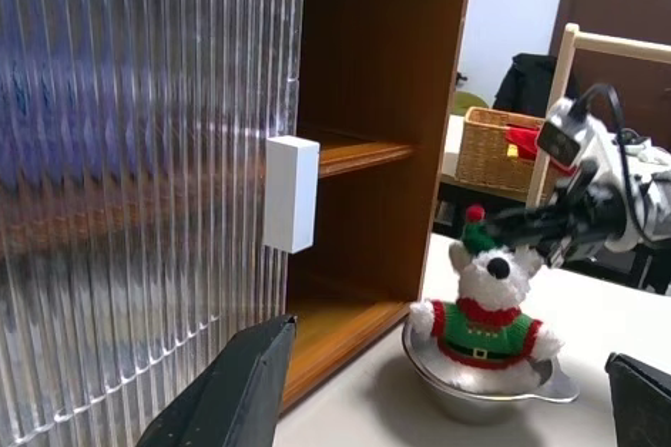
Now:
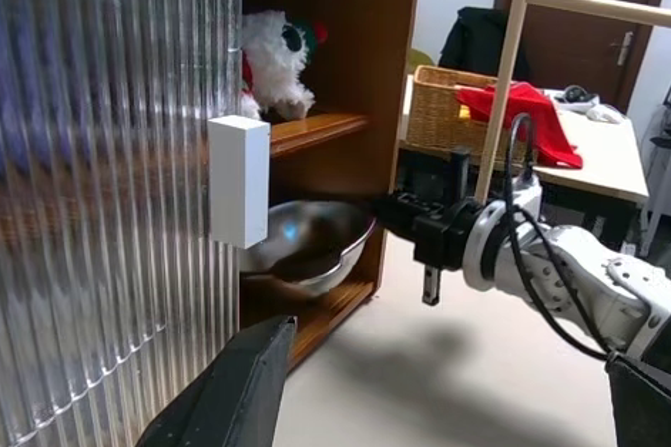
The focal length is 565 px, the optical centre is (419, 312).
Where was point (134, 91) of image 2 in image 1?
[207, 114]
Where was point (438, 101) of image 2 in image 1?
[487, 140]
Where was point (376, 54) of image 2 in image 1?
[422, 91]
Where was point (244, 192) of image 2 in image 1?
[293, 203]
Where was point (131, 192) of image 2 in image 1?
[198, 197]
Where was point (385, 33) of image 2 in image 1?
[430, 71]
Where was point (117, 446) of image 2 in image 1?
hidden
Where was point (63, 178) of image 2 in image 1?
[145, 180]
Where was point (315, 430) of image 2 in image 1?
[348, 432]
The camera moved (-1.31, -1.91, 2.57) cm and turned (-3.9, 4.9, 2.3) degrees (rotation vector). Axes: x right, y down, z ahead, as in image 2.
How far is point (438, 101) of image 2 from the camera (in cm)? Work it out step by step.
Same point in image 1: (487, 140)
Lens distortion: small
Corrected for the turn = (487, 140) rotated by (3.9, -4.9, -2.3) degrees = (432, 97)
Shift in x = 432 - 438 = -6 px, too small to triangulate
Estimated depth ~ 113.9 cm
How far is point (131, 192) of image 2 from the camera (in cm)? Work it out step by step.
Same point in image 1: (198, 197)
Lens distortion: small
Corrected for the turn = (198, 197) rotated by (3.9, -4.9, -2.3) degrees = (130, 161)
Shift in y = 161 - 192 = -31 px
Pixels from centre = 161 - 312 = -151 px
Depth = (focal length * move down - pixels from centre * move ahead) / shift = (565 * (-1.91) - (-151) * 2.57) / (-31) = (-1079.15 - (-388.07)) / (-31) = -691.08 / (-31) = 22.3 cm
